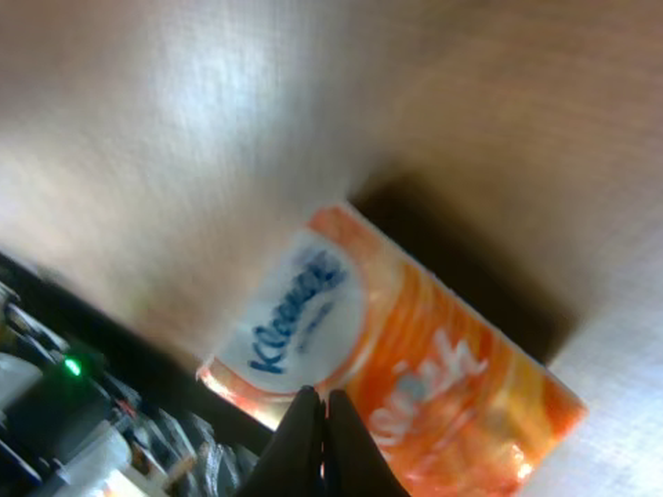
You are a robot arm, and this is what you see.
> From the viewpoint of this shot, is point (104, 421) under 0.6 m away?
Yes.
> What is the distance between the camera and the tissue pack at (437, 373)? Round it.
Approximately 0.10 m.
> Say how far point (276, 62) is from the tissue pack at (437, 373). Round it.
Approximately 0.08 m.
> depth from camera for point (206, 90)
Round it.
Approximately 0.12 m.
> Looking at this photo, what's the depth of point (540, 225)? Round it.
Approximately 0.09 m.
